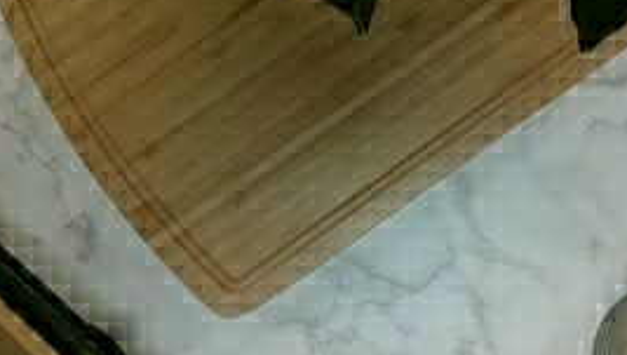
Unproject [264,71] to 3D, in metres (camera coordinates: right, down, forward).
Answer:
(-0.033, -0.071, 0.483)

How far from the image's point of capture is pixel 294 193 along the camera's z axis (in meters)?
0.476

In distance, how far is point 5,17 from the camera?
498 millimetres

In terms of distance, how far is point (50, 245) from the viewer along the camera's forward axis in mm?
503

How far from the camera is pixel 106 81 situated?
1.601 feet

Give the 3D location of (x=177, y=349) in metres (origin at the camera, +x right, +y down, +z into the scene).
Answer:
(-0.092, 0.115, 0.494)

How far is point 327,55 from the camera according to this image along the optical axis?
1.578 feet

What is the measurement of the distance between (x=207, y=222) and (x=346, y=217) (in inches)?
3.59

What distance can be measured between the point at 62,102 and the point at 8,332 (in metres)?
0.153

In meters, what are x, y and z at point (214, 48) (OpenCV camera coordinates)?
(-0.066, -0.086, 0.485)

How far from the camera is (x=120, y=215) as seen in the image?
500mm

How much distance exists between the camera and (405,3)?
18.87 inches

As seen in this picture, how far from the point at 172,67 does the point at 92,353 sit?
19.1cm

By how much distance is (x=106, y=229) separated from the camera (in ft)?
1.642

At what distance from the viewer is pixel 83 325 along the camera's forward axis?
413mm

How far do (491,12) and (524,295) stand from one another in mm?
188

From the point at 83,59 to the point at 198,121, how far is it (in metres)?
0.088

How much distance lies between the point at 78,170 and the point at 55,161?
18 mm
